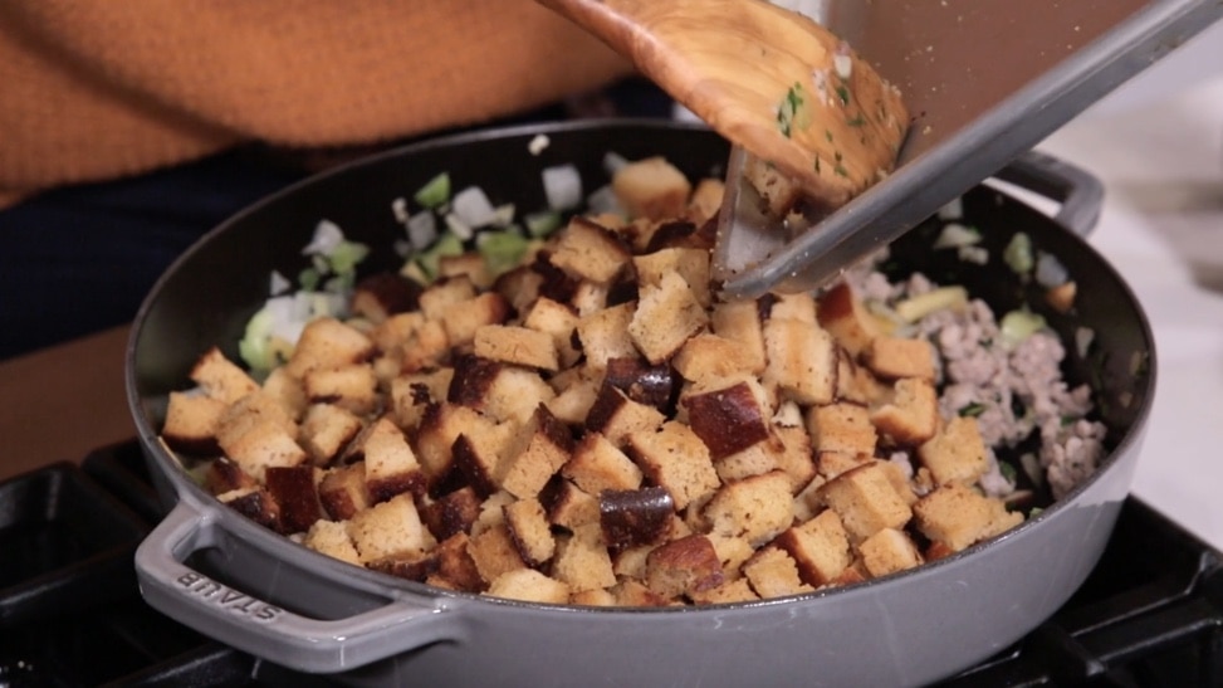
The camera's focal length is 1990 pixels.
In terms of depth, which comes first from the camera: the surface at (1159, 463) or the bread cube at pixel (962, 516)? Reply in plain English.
The closer one is the bread cube at pixel (962, 516).

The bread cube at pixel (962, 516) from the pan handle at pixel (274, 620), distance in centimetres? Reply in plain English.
Roughly 19.4 centimetres.

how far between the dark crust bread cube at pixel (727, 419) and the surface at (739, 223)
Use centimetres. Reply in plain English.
Estimated: 5.7 centimetres.

